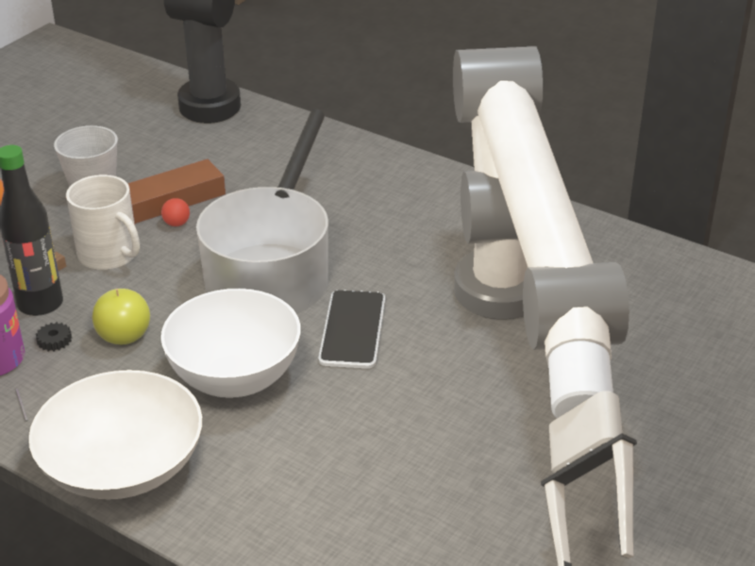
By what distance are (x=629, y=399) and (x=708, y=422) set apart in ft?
0.31

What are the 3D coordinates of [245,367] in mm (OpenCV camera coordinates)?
(-162, 104, 1607)

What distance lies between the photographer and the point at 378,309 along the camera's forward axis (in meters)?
1.69

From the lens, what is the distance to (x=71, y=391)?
1.51 metres

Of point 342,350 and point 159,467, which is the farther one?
point 342,350

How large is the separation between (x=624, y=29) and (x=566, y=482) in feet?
8.93

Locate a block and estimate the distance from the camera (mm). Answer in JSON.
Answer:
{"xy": [176, 185], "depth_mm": 1877}

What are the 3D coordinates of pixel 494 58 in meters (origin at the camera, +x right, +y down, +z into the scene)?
(0.145, -0.276, 1.614)

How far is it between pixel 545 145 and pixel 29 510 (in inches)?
50.40

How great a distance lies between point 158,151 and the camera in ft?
6.61

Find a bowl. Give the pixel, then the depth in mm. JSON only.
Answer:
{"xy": [231, 341], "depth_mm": 1635}

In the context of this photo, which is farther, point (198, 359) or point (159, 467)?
point (198, 359)

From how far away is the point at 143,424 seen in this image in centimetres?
152.2

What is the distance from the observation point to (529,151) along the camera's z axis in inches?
60.60

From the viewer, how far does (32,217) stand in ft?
5.29

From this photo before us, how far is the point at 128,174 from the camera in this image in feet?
6.44

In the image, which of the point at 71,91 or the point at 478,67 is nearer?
the point at 478,67

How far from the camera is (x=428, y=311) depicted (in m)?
1.70

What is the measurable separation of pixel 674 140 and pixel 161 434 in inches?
62.87
